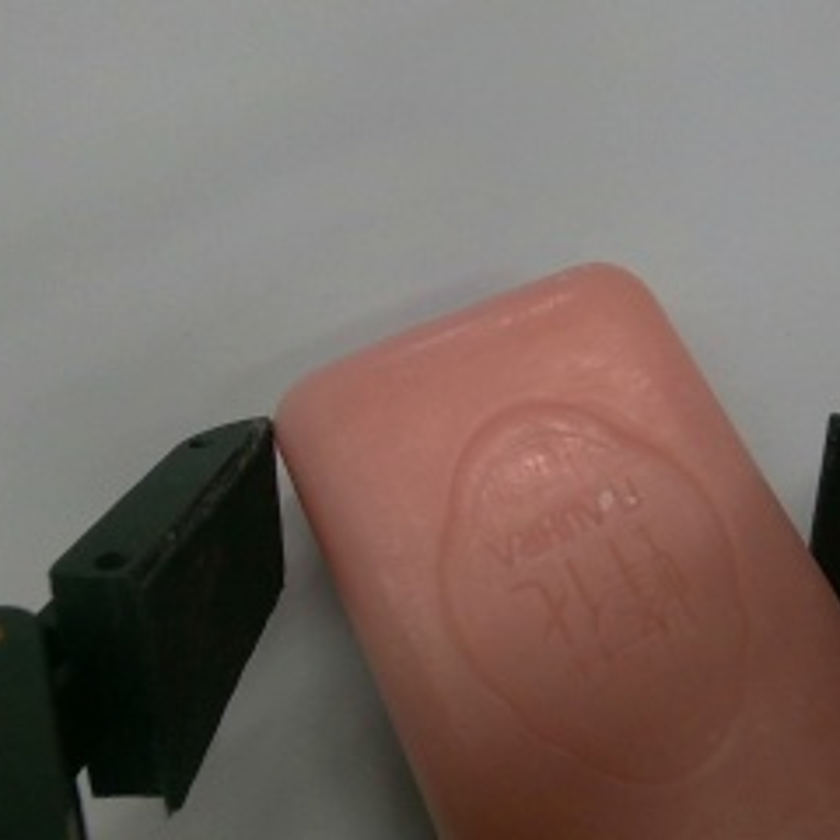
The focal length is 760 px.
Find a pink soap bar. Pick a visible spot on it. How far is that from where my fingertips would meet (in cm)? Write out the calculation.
Where the fingertips would meet: pixel (534, 470), depth ≈ 11.4 cm
Pink soap bar: pixel (635, 691), depth ≈ 8.3 cm
Forward = object depth - fingertip depth = 8.3 - 11.4 = -3.1 cm
Right of the fingertips ≈ 0.9 cm
Down from the fingertips ≈ 2.2 cm
Straight-line distance = sqrt(forward^2 + right^2 + down^2) = sqrt((-3.1)^2 + 0.9^2 + 2.2^2) = 3.9 cm
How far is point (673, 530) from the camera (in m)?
0.089
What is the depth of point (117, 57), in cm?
14.1
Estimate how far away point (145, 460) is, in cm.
11.7
